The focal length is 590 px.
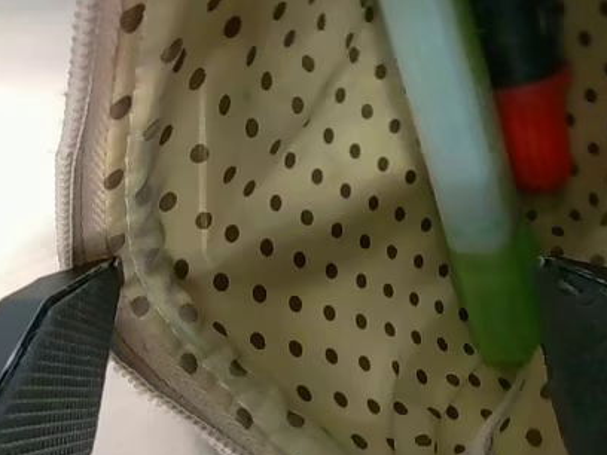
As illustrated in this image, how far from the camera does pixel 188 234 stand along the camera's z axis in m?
0.104

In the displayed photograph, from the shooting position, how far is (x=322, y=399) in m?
0.117

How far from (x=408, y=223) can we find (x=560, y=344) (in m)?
0.053

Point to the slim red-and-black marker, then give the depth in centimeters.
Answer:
[518, 17], 12.7 centimeters

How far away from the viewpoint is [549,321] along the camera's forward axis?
9.4 cm

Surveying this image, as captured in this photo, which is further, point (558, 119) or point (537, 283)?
point (558, 119)

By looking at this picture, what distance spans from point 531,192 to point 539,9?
40 mm

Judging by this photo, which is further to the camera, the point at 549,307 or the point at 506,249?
the point at 506,249

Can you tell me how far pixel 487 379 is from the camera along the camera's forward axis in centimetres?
13.2

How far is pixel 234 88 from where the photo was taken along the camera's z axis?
4.16 inches

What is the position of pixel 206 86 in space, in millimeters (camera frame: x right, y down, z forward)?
(-16, -24, 97)

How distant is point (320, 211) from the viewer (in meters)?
0.125

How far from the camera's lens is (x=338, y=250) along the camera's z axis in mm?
127

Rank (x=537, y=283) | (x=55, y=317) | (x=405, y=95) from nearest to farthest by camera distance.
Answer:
(x=55, y=317) → (x=537, y=283) → (x=405, y=95)

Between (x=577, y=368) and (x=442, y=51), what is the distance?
2.80 inches

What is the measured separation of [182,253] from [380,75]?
62 millimetres

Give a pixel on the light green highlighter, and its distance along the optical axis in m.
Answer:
(450, 122), 0.131 m

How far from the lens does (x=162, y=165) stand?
0.095 m

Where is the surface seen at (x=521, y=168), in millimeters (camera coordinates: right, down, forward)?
(50, -14, 138)
